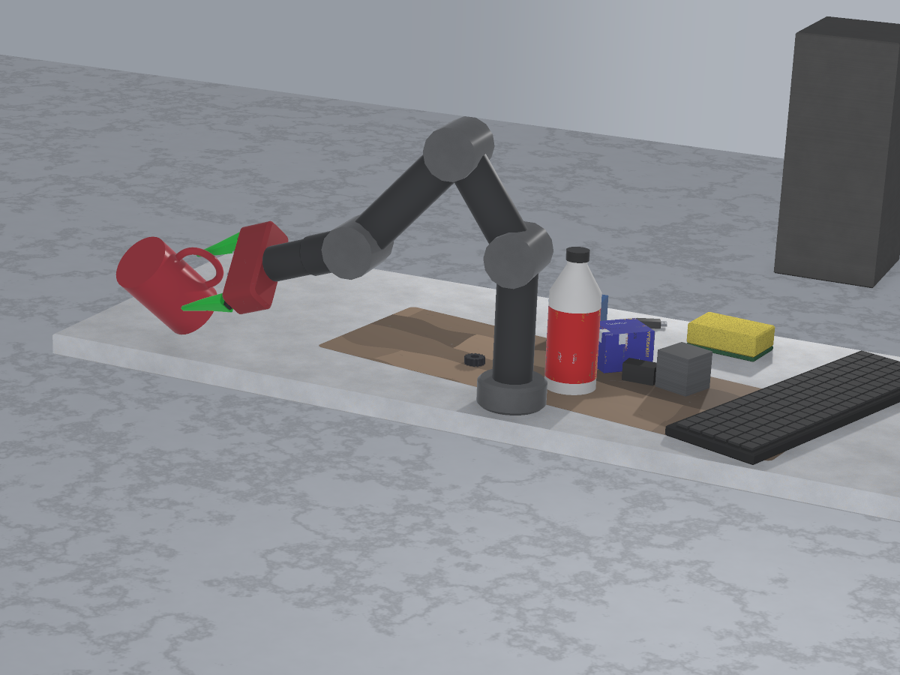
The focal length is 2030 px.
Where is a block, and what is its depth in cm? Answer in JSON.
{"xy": [639, 371], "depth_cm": 262.6}
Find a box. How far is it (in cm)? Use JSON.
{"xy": [623, 343], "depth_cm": 265.9}
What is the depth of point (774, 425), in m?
2.45
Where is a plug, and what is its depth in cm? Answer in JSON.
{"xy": [652, 322], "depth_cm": 285.0}
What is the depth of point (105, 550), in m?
3.84
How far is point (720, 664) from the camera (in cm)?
349.2
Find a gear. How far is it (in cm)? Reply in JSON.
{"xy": [474, 359], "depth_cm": 266.5}
